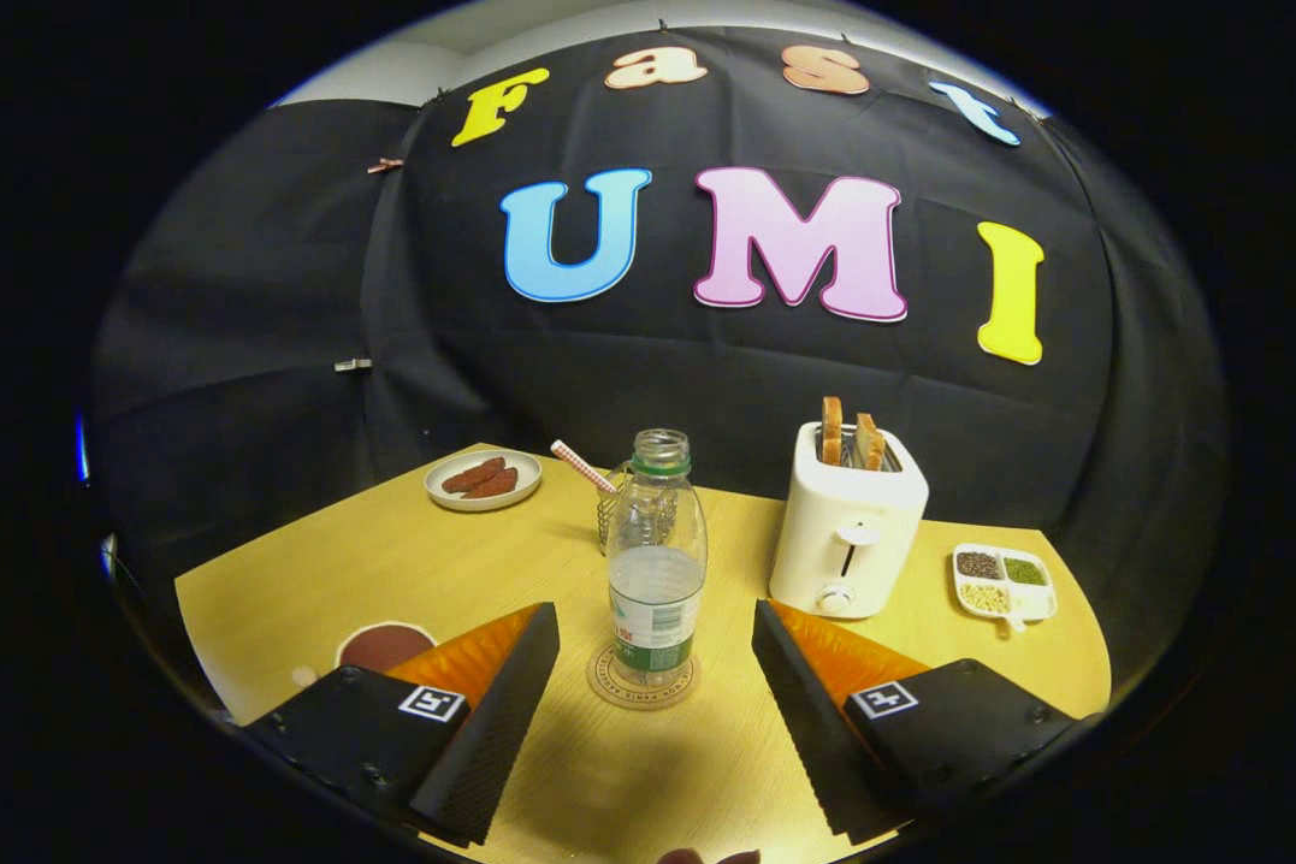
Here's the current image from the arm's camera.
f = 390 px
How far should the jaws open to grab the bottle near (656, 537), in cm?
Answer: The bottle near (656, 537): about 5.3 cm.
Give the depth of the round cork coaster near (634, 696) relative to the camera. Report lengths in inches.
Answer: I'd say 9.1 in.
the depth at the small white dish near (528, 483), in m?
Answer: The small white dish near (528, 483) sits about 0.613 m away.
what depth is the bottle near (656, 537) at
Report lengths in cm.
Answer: It's 18.9 cm away.
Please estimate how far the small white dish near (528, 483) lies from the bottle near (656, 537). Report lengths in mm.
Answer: That's roughly 473 mm.
